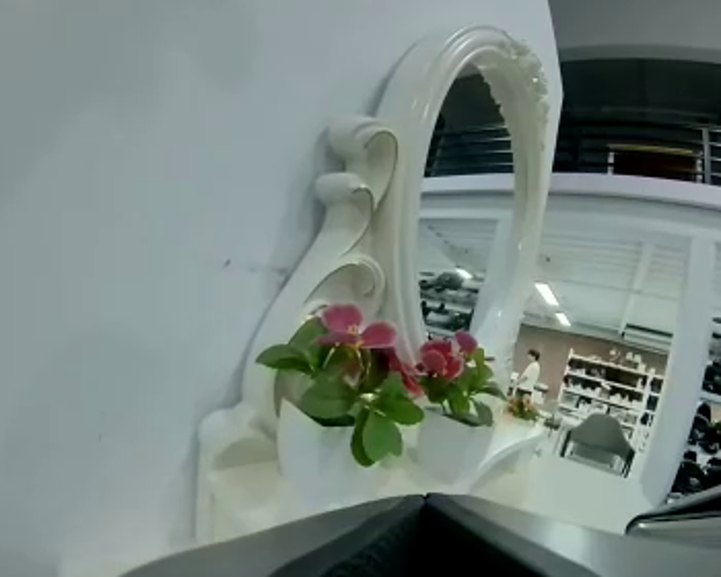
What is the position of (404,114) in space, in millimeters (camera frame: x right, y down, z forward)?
(40, -185, 314)

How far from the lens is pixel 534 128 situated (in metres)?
0.583

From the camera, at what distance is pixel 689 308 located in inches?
67.77

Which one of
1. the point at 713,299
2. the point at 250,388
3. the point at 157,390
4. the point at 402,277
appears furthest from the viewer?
the point at 713,299

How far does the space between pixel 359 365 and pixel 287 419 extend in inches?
2.89

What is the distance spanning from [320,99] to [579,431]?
8.448ft

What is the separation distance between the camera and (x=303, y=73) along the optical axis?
26.8 centimetres

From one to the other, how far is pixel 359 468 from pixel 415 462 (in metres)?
0.129

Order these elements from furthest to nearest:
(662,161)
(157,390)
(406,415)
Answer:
(662,161)
(157,390)
(406,415)

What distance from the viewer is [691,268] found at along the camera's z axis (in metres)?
1.757

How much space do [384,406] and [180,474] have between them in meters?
0.190

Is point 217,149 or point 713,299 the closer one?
point 217,149

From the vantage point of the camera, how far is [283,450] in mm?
215

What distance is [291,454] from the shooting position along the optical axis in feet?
0.676

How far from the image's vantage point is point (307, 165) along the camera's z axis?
11.35 inches

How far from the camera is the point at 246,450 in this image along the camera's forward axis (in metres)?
0.229

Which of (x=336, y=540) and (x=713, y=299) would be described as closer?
(x=336, y=540)

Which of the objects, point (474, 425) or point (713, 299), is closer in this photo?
point (474, 425)

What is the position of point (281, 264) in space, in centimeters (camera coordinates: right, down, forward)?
(-7.0, -2.1, 28.0)

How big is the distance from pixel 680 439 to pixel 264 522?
10.411ft

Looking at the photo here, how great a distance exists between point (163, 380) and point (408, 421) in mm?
184

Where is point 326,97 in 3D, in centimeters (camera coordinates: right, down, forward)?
(-3.8, -18.3, 29.0)

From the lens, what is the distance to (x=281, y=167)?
0.892 feet
